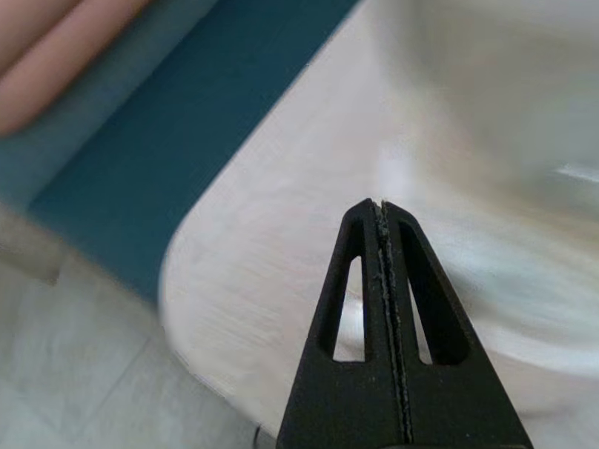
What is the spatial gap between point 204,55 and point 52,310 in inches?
38.62

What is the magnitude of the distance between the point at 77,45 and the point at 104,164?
240 mm

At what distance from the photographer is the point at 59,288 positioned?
5.253 feet

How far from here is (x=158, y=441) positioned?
50.16 inches

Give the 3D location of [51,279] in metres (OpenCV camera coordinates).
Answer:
(-0.819, 0.184, 1.628)

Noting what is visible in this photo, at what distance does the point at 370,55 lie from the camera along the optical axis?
64.3 cm

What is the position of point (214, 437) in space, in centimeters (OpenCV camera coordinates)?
(-21.8, 55.1, 122.8)

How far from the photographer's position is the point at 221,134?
1.01 metres

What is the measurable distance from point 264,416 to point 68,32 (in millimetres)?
829

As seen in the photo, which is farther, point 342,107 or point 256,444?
point 256,444

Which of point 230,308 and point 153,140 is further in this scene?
point 153,140

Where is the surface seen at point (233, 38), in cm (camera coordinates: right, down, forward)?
(-15.3, -43.2, 113.6)

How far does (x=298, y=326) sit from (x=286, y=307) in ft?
0.09

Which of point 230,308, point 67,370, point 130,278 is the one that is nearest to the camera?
point 230,308

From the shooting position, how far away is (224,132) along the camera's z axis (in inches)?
39.74

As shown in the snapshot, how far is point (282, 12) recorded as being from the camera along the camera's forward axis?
1.13m

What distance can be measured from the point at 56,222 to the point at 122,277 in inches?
8.84

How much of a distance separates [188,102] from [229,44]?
0.18m

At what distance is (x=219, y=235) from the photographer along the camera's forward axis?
1.910 ft

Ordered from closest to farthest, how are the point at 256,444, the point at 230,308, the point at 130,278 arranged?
the point at 230,308 < the point at 130,278 < the point at 256,444

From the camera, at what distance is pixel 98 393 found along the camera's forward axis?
1.39 m

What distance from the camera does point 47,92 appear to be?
0.95 m
